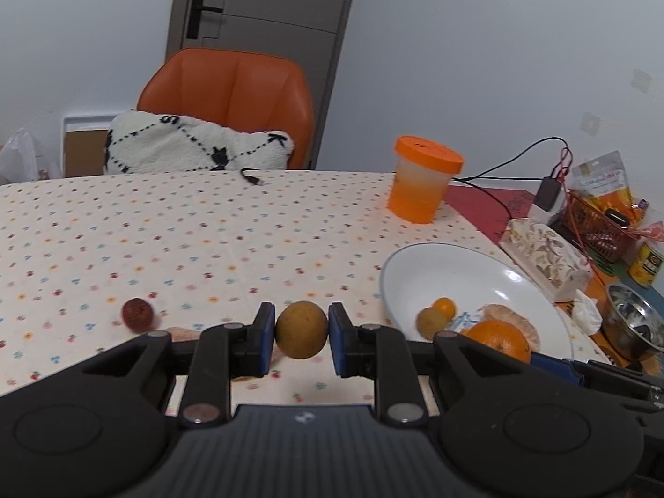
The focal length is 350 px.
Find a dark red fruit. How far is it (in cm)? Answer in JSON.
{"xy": [137, 314], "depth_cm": 22.7}
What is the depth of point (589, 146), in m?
0.657
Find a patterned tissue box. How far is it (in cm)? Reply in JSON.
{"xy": [546, 253], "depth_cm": 38.4}
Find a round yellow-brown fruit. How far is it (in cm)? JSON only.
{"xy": [302, 337], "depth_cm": 12.9}
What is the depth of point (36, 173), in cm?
112.3
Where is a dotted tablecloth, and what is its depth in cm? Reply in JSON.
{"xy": [166, 234], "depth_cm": 34.6}
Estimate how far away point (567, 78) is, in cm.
67.8
